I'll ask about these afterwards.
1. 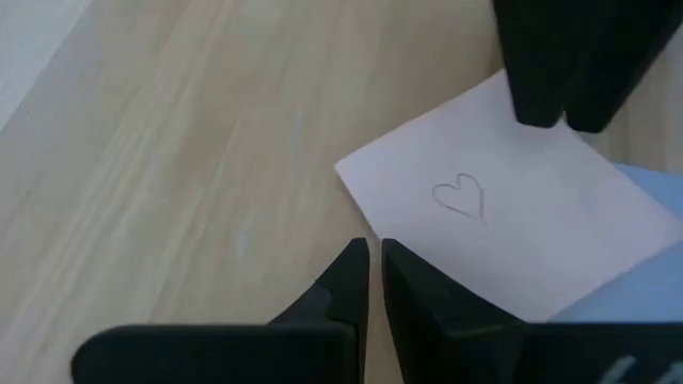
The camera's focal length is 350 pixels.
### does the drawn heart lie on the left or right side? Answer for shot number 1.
Right.

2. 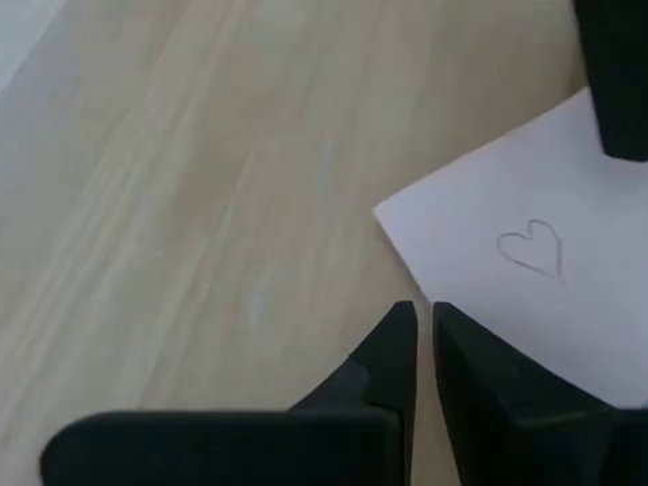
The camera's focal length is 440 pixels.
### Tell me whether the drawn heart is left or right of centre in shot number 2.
Right.

